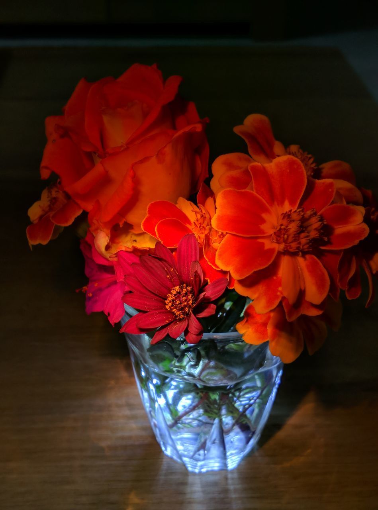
[request] i wonder if the orange marigold flower at pixel (284, 233) is wider than 4 cm
Reply YES or NO.
[reply] YES
[request] Okay, and how long is the orange flower petal at pixel (167, 173)?
[reply] It measures roughly 5.2 cm.
[request] Give your best guess for how wide the flower center disc at pixel (299, 231) is.
[reply] roughly 1.8 cm
[request] The faceted glass vase at pixel (205, 395) and the orange rose: which is further from the camera?
[reply] Probably the faceted glass vase.
[request] Tell me if the pink flower at pixel (171, 293) would slide into a 3 cm opening without touching the sides. Reply YES or NO.
[reply] NO
